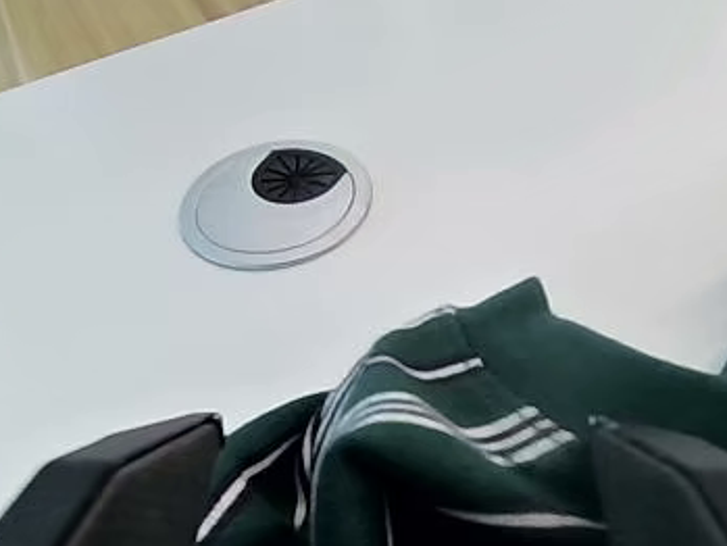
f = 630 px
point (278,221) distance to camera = 7.8 in
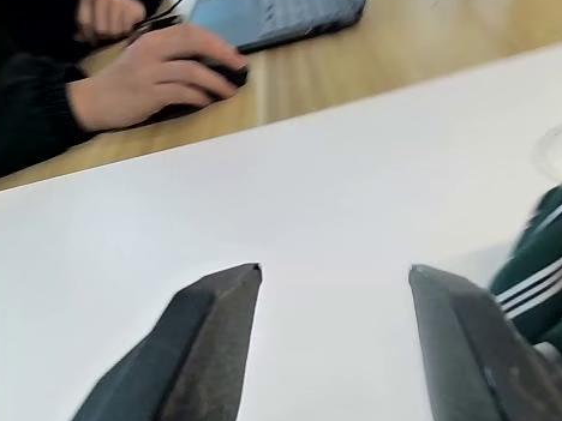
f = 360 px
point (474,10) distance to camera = 14.7 in
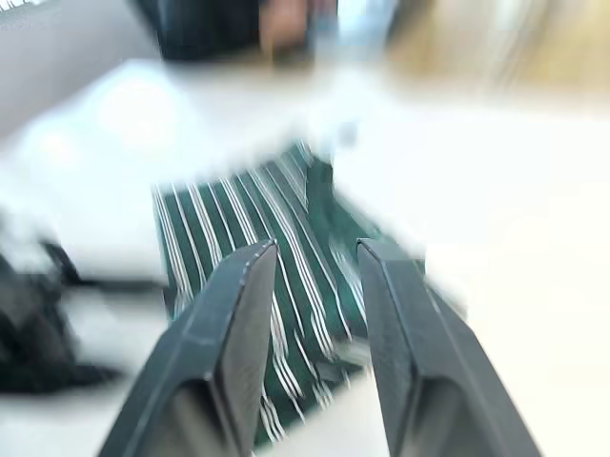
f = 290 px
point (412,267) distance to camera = 2.9 in
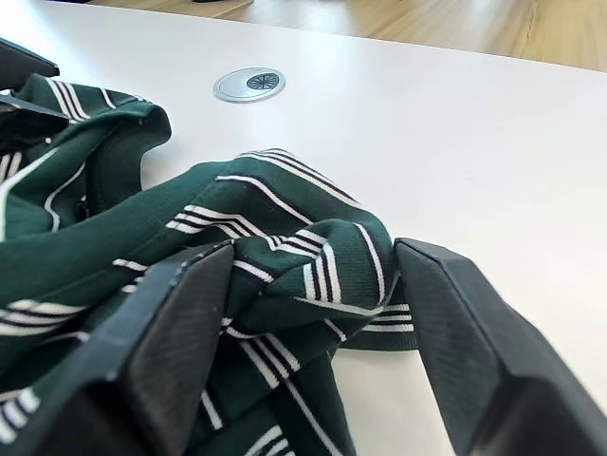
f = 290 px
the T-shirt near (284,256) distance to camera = 3.5 in
